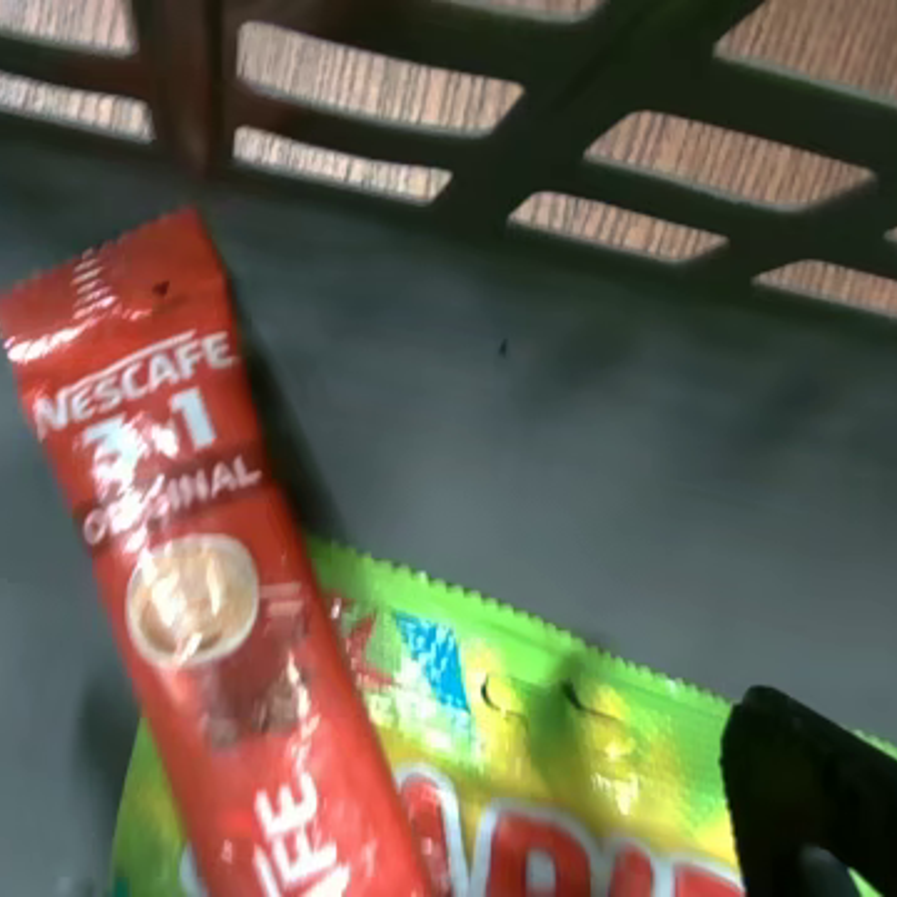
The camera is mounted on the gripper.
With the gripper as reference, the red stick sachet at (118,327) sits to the left.
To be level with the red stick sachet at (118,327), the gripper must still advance 0.04 meters.
